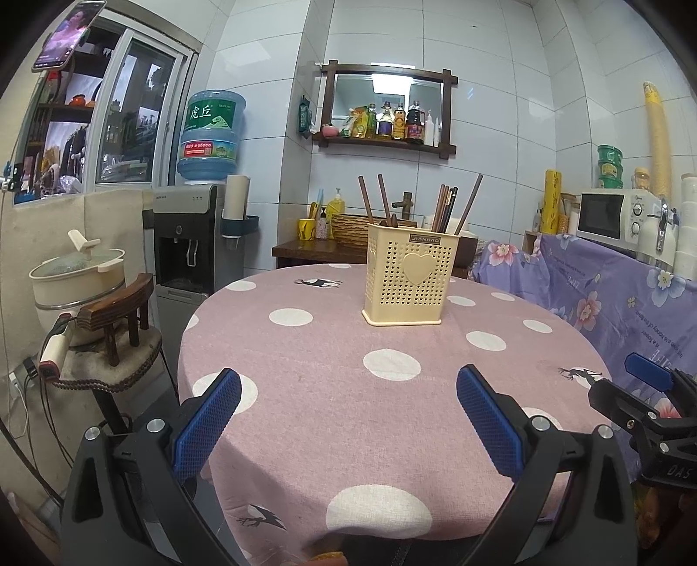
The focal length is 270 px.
What's the depth to the spot at pixel (524,115) in cm? Round it. Number only.
108
Estimate depth: the spot at pixel (259,301). (Unit: cm) Round it. Number only.
47
what depth is the spot at pixel (294,114) at
(Unit: cm) Round it. Number only.
100
Distance of the spot at pixel (524,115) relative to the spot at pixel (271,337) in cm? Round it. Number only.
177
Nearer to camera: the spot at pixel (271,337), or the spot at pixel (306,87)?
spot at pixel (271,337)
Distance between the spot at pixel (259,301) and the spot at pixel (499,376) please
(Unit: cm) Round it. Number only.
41
How do the spot at pixel (499,376) and the spot at pixel (266,495) compare, which is closer to the camera?
spot at pixel (266,495)
What distance is there between the spot at pixel (306,87) and the spot at pixel (266,495) in cm? Round it. Number only.
149
